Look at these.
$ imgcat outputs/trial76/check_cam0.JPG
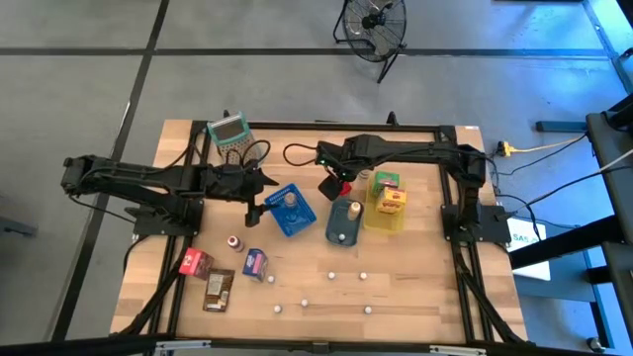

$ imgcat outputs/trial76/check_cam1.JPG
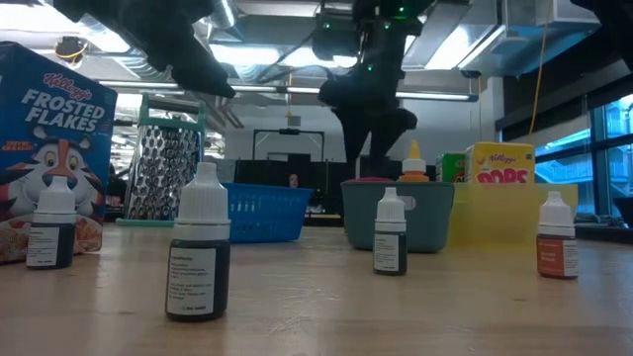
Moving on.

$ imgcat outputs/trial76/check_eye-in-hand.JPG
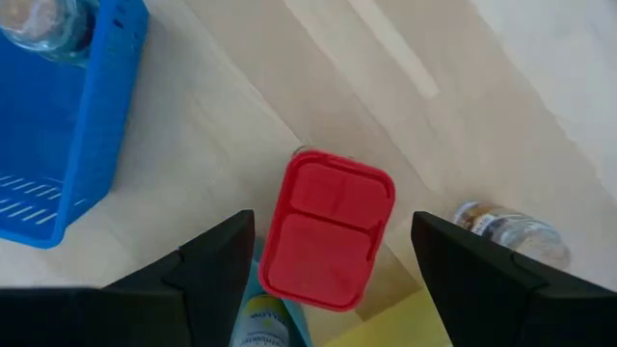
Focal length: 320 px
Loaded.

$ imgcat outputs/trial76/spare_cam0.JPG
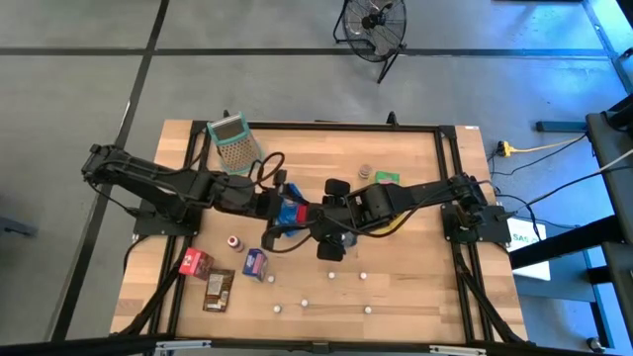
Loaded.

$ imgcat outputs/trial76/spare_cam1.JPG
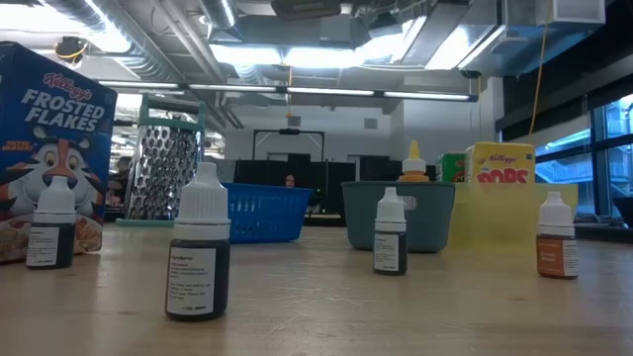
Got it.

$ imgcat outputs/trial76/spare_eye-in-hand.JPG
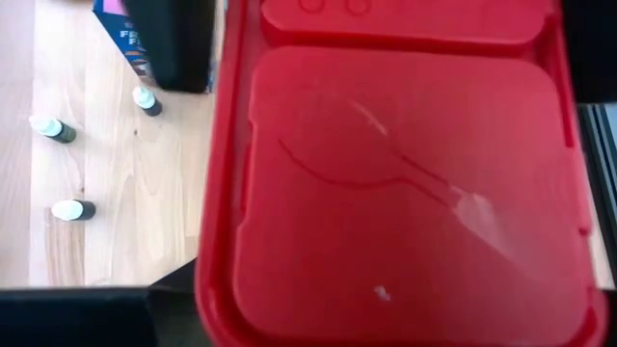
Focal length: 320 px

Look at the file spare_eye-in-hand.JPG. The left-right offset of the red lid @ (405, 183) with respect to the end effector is 0.6 cm right.
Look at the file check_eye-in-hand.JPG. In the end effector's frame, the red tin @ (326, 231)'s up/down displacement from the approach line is 1.4 cm down.
